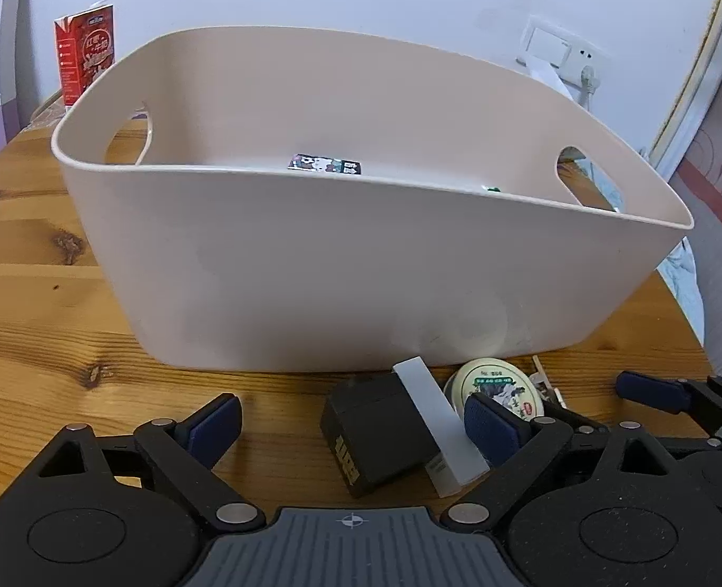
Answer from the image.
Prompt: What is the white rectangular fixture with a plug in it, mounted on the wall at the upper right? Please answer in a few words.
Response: A wall power socket

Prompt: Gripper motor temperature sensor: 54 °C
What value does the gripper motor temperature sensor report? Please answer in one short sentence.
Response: The gripper motor temperature sensor reports 54 °C.

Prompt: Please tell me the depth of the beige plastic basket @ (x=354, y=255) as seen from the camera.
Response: 114 mm.

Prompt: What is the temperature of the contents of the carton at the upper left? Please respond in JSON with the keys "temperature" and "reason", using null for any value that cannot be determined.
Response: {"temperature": null, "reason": "The temperature of the contents cannot be determined from a photo."}

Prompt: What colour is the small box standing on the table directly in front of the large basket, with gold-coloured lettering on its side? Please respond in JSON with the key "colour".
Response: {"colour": "black"}

